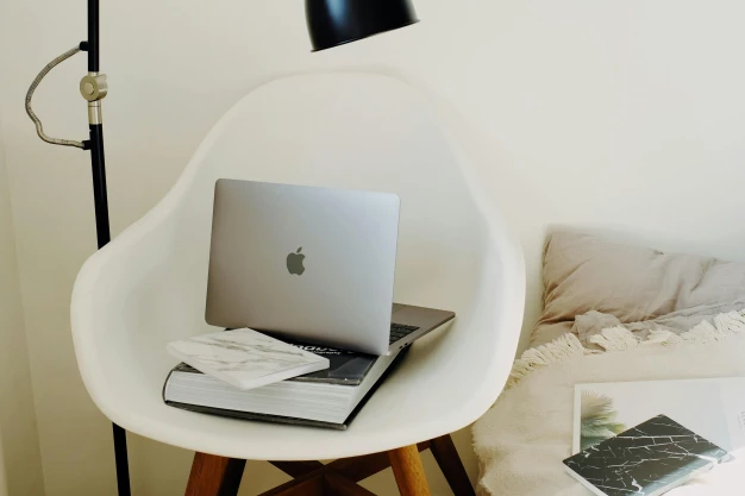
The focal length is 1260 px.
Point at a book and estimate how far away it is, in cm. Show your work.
Position in the image: (287, 395)
Edges: (163, 400), (382, 378)
Apparent size = sqrt((382 - 163)^2 + (400 - 378)^2) = 220 px
Physical size ≈ 30.4 cm
Distance from the camera = focal length * physical size / apparent size = 1260 * 30.4 / 220 = 174.1 cm
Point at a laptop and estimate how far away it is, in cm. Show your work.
Position in the image: (310, 267)
Edges: (212, 226), (445, 321)
Apparent size = sqrt((445 - 212)^2 + (321 - 226)^2) = 252 px
Physical size ≈ 37.6 cm
Distance from the camera = focal length * physical size / apparent size = 1260 * 37.6 / 252 = 188.0 cm
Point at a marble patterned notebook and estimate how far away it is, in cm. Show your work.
Position in the image: (245, 358)
Edges: (167, 347), (329, 365)
Apparent size = sqrt((329 - 167)^2 + (365 - 347)^2) = 163 px
Physical size ≈ 22.6 cm
Distance from the camera = focal length * physical size / apparent size = 1260 * 22.6 / 163 = 174.7 cm
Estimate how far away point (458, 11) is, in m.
2.334
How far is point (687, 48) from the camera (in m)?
2.401
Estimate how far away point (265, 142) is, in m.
2.236
